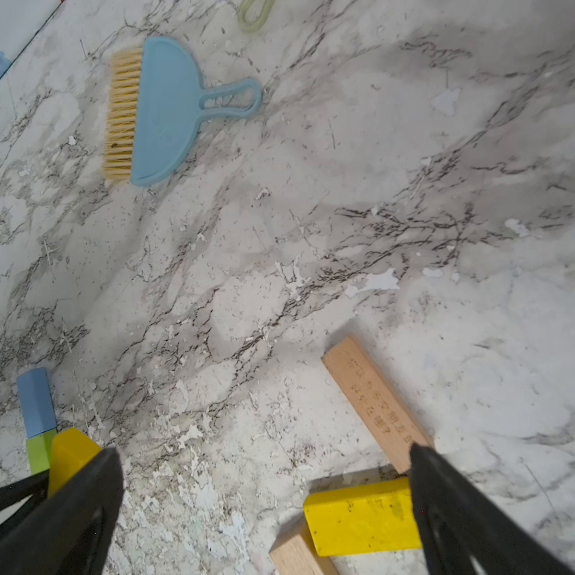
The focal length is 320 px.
Which of the yellow block at <361, 520> and the light blue block at <39, 414> sits nearer to my fingertips? Answer: The yellow block.
